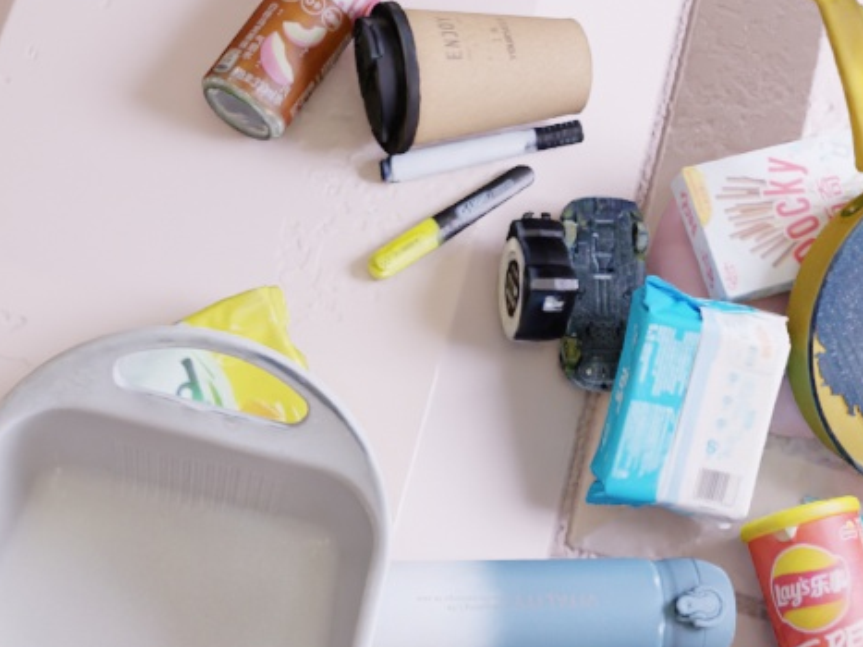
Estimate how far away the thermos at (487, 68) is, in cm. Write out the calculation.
Edges: (358, 85), (586, 34)
Actual span across the view ≈ 14.2 cm
Span in the image = √((586 − 358)² + (85 − 34)²) = 234 px
Focal length ≈ 1700 px
Depth = focal length × actual span / span in the image = 1700 × 14.2 / 234 = 103.2 cm
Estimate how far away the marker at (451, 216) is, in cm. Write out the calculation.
Edges: (368, 273), (532, 168)
Actual span across the view ≈ 11.9 cm
Span in the image = √((532 − 368)² + (273 − 168)²) = 195 px
Depth = focal length × actual span / span in the image = 1700 × 11.9 / 195 = 103.7 cm
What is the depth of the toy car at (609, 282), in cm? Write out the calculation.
Edges: (604, 196), (600, 391)
Actual span across the view ≈ 11.9 cm
Span in the image = √((604 − 600)² + (391 − 196)²) = 195 px
Depth = focal length × actual span / span in the image = 1700 × 11.9 / 195 = 103.7 cm
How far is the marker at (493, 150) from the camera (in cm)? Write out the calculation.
Edges: (379, 172), (582, 127)
Actual span across the view ≈ 12.9 cm
Span in the image = √((582 − 379)² + (172 − 127)²) = 208 px
Depth = focal length × actual span / span in the image = 1700 × 12.9 / 208 = 105.4 cm
